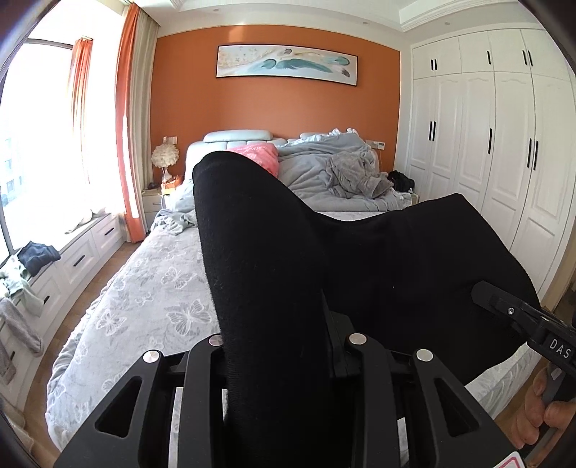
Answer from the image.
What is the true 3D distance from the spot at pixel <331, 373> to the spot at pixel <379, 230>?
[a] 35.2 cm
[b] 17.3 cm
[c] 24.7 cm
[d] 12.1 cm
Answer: [b] 17.3 cm
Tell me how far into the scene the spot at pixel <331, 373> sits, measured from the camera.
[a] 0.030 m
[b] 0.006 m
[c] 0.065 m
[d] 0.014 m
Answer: [c] 0.065 m
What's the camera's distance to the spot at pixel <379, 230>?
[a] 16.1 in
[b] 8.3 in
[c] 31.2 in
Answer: [b] 8.3 in
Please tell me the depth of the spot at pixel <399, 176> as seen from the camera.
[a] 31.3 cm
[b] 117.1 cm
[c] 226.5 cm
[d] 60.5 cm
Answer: [c] 226.5 cm
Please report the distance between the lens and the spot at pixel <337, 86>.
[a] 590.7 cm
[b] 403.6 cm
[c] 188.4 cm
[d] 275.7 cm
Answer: [c] 188.4 cm
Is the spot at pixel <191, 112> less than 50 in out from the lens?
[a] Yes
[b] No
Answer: [b] No
